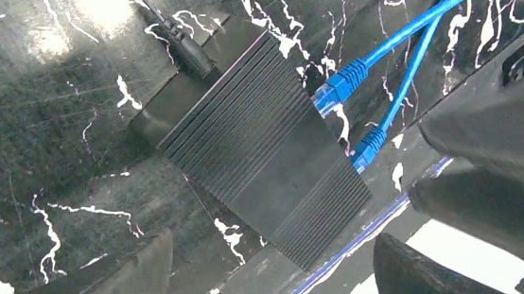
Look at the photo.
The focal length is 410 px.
Input: find the forward offset of the connector @ [369, 145] from the fingertips along the gripper's axis
A rough figure will do.
Output: 4 in along the approach axis.
Input: Relative to my gripper, is the connector @ [369, 145] on the left or the right?
Output: Going by the photo, right.
